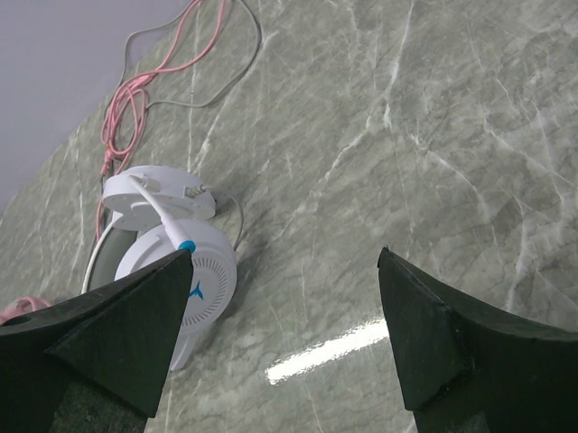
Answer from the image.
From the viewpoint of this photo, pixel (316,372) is 255 mm away.
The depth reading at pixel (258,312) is 299 mm.
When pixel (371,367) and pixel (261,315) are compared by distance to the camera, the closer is pixel (371,367).
